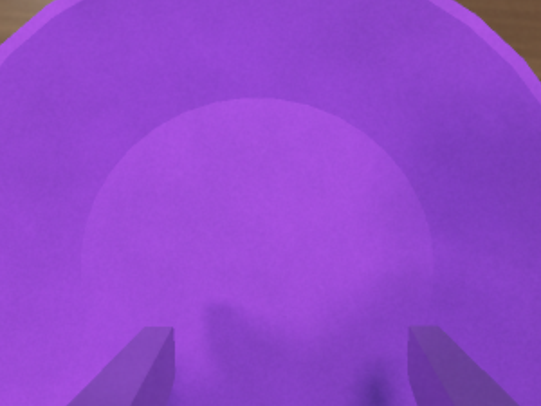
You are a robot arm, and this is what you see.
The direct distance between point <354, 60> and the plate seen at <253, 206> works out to 4.8 cm.
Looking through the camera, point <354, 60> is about 16.9 cm away.
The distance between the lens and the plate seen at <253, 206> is 18.6 cm.
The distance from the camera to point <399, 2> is 15.6 cm.
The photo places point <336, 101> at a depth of 17.8 cm.
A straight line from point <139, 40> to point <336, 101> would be 5.3 cm long.
